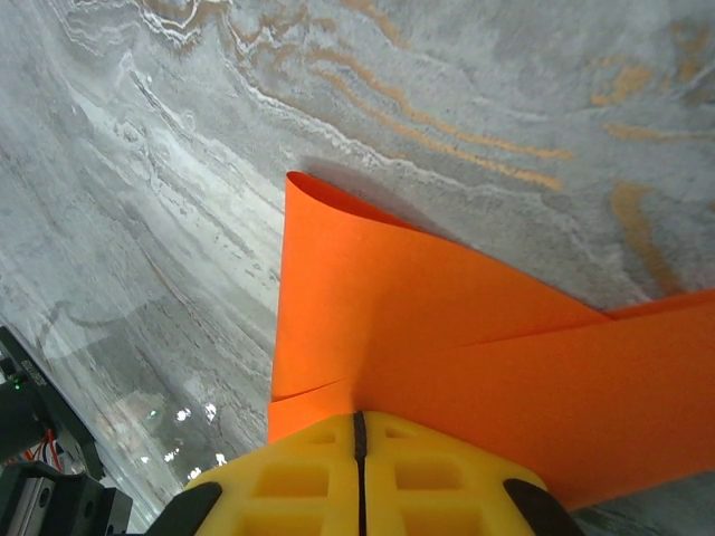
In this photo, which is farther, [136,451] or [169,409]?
[136,451]

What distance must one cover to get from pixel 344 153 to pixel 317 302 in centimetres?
2.8

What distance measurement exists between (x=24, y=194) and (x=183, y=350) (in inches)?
5.41

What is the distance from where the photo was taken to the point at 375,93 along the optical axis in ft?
0.211

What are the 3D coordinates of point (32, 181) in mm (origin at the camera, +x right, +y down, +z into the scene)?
(-146, -39, 193)

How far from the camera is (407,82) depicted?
0.061 m

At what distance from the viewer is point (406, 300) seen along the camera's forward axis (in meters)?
0.071

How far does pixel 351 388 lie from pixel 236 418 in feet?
0.227

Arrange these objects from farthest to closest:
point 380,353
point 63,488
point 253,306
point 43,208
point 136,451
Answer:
1. point 136,451
2. point 43,208
3. point 63,488
4. point 253,306
5. point 380,353

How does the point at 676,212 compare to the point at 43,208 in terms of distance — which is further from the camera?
the point at 43,208

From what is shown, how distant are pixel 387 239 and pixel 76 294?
20.4 centimetres

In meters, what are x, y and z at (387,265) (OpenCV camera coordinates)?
(0.005, -0.001, 0.071)

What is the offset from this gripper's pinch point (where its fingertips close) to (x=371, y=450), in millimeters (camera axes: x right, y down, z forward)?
(1, -5, -21)

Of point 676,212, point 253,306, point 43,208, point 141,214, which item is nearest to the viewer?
point 676,212

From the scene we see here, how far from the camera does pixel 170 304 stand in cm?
14.1

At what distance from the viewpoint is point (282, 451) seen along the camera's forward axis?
0.239ft

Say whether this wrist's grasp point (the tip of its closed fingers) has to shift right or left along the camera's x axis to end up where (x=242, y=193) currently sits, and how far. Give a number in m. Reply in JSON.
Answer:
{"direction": "left", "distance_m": 0.026}

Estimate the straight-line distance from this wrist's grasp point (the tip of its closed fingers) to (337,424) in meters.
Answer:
0.013

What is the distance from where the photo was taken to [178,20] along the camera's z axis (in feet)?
0.290

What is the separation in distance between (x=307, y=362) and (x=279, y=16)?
0.065 m

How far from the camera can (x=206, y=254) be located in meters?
0.114

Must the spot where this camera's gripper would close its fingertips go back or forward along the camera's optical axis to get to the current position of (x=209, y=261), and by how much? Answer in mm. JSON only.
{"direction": "forward", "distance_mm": 21}

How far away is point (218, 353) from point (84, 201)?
0.083 meters

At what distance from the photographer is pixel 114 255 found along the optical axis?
0.159 meters

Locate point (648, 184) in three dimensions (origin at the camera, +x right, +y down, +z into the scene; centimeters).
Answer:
(3.1, -0.9, 4.7)

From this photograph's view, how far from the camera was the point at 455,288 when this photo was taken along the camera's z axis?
0.214 ft

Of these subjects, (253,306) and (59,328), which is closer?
(253,306)
